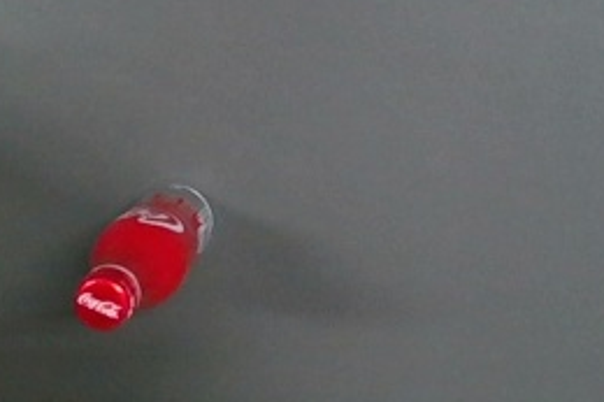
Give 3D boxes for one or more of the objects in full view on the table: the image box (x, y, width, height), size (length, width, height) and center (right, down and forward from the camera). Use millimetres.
1. red coca-cola bottle: [74, 186, 140, 144]; [49, 40, 180]; [-82, 23, 520] mm

